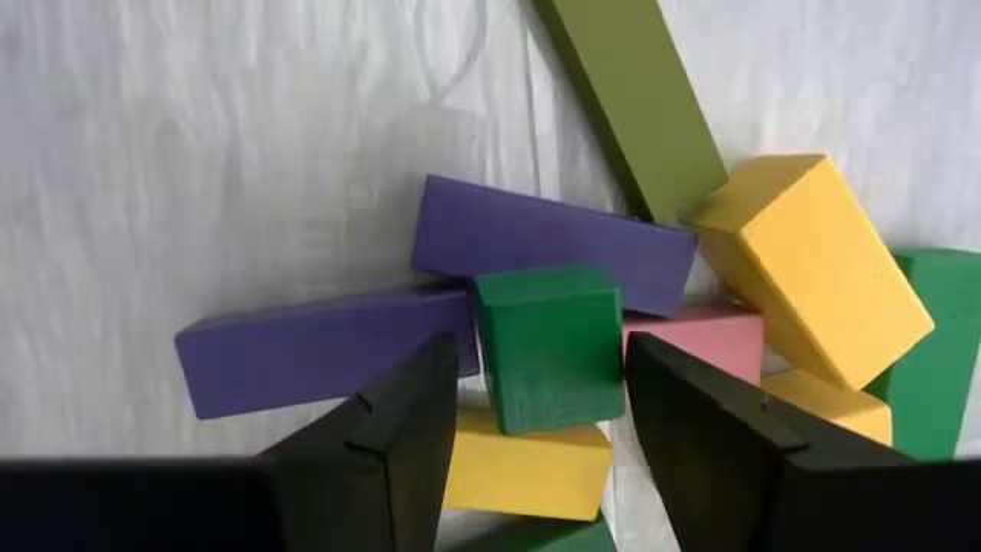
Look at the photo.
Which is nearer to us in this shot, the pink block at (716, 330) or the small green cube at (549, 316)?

The small green cube.

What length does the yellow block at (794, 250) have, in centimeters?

6.8 centimeters.

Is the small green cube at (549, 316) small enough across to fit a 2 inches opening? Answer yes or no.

Yes.

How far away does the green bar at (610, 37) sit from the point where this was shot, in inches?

5.0 inches.

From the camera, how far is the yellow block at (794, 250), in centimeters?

12.6 centimeters.

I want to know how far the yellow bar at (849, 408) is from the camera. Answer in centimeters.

14.0 centimeters.

